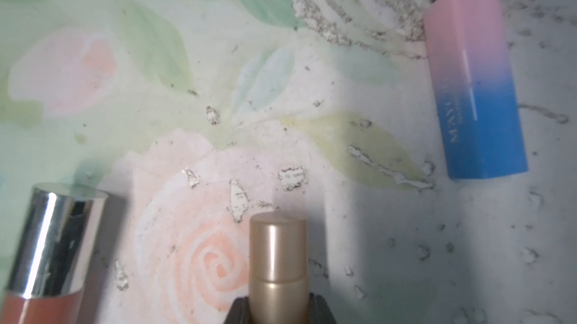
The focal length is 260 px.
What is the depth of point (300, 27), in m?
0.113
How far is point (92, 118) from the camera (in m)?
0.106
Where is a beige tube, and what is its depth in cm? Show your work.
Position in the image: (278, 260)
Endpoints: (248, 297), (308, 297)
Size in the image = 308 - 248 = 60 px
Real size: about 1.9 cm
Distance from the camera = focal length * real size / size in the image = 260 * 1.9 / 60 = 8.2 cm
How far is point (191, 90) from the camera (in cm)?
10.9
